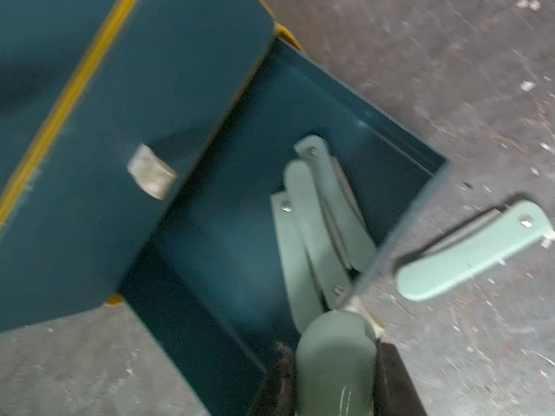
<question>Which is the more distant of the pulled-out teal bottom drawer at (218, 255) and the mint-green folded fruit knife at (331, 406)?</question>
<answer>The pulled-out teal bottom drawer is the more distant one.</answer>
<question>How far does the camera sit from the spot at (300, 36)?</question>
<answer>26.2 cm from the camera.</answer>
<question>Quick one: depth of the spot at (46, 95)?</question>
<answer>13.5 cm from the camera.</answer>
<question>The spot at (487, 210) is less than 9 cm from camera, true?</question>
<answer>nope</answer>
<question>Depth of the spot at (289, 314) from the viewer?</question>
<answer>It's roughly 25.2 cm from the lens.</answer>
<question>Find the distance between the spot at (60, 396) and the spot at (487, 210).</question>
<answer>Just about 38.5 cm.</answer>
